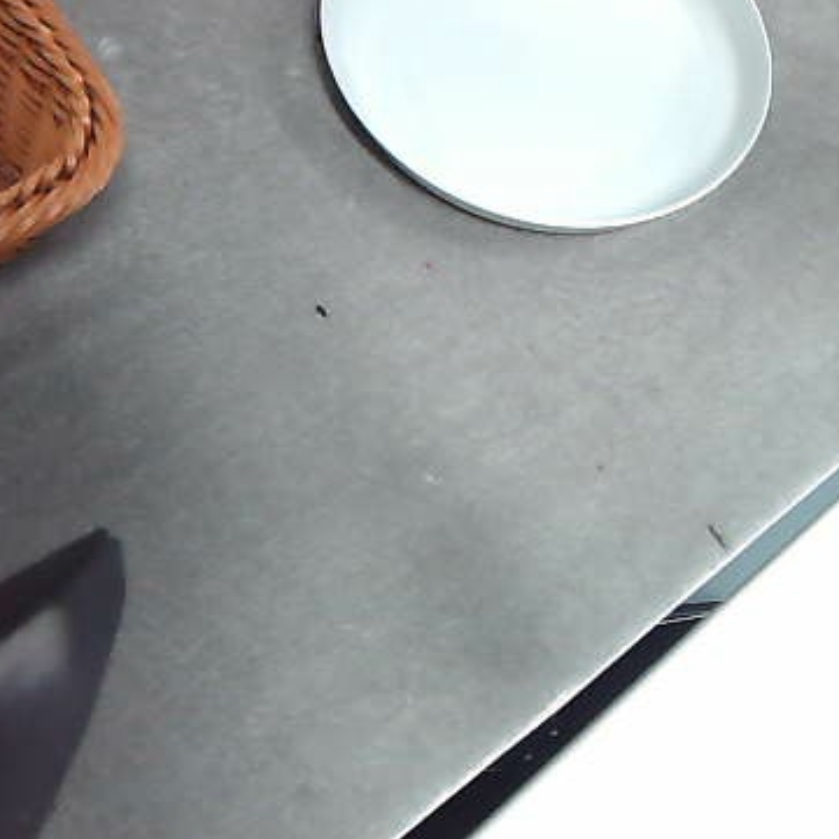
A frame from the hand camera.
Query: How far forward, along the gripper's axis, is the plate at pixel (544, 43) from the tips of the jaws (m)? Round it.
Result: 0.35 metres
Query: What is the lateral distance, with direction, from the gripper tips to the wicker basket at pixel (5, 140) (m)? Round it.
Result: left by 0.17 metres
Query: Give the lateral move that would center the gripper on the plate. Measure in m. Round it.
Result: right by 0.01 metres
